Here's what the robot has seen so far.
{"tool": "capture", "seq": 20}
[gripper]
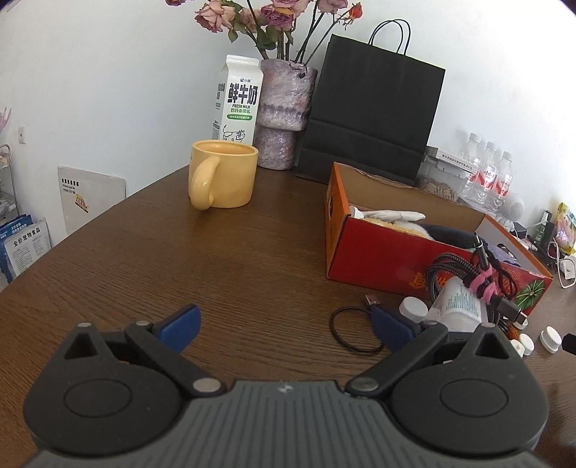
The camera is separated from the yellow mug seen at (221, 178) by 13 inches.
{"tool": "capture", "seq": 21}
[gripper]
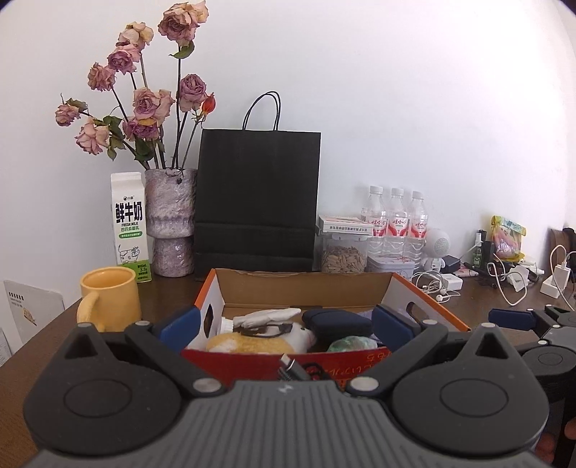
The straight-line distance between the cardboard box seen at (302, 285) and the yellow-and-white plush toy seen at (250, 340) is 8 inches.
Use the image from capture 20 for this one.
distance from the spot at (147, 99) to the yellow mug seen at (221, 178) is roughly 22 inches
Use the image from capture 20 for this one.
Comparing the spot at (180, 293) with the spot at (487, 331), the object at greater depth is the spot at (180, 293).
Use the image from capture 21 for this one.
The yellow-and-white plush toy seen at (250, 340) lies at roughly 11 inches from the camera.
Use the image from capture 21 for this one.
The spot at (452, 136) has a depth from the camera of 25 inches.
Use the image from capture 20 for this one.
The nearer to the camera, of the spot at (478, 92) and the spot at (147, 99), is the spot at (478, 92).
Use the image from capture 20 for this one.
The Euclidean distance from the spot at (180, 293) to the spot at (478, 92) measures 31 inches.
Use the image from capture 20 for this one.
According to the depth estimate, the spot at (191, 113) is 25 inches from the camera.
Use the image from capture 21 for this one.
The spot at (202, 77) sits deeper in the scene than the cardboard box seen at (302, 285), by 5 inches.
